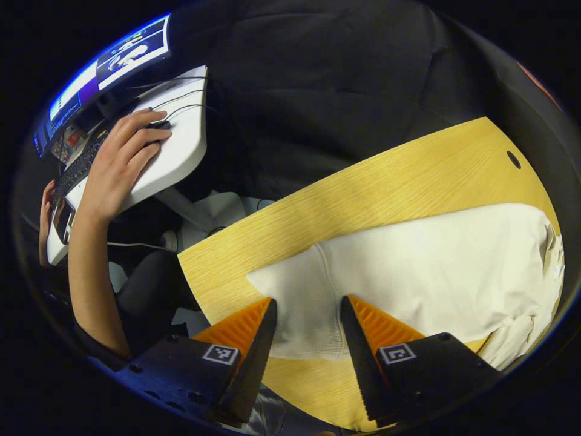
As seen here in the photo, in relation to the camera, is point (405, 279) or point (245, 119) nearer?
point (405, 279)

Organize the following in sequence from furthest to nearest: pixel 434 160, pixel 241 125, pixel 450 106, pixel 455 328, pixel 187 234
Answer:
1. pixel 187 234
2. pixel 241 125
3. pixel 450 106
4. pixel 434 160
5. pixel 455 328

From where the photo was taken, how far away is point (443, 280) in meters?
0.13

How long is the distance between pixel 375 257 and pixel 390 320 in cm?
6.4

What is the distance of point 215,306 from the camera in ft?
0.47

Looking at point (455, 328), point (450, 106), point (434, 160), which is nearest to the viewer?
point (455, 328)

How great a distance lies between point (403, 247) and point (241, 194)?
3.135 ft

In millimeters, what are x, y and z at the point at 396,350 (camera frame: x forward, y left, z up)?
(54, -43, -65)

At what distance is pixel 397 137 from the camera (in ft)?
2.04

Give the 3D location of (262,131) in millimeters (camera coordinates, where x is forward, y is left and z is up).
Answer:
(682, 118, 383)

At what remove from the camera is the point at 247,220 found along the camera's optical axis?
17.0 centimetres

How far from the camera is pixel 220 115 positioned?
59.4 centimetres

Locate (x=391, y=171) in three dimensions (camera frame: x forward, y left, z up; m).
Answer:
(0.179, -0.106, 0.058)

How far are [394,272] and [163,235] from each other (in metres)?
1.07

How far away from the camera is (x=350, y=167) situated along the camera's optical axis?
184 millimetres

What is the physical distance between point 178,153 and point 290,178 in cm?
75.2

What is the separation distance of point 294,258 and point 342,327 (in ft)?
0.24

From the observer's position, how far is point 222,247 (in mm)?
162

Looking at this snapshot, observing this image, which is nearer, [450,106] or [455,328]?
[455,328]

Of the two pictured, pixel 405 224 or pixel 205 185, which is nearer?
pixel 405 224

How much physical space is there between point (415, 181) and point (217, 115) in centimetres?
70.5

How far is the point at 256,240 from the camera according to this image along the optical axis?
0.16 meters

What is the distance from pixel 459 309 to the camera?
111mm
